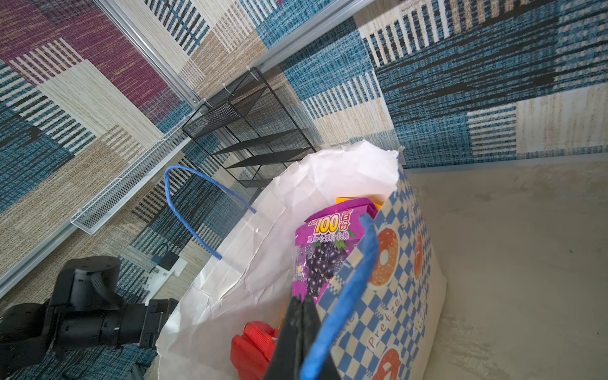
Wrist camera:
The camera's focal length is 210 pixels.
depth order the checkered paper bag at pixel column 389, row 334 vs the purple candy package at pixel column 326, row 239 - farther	purple candy package
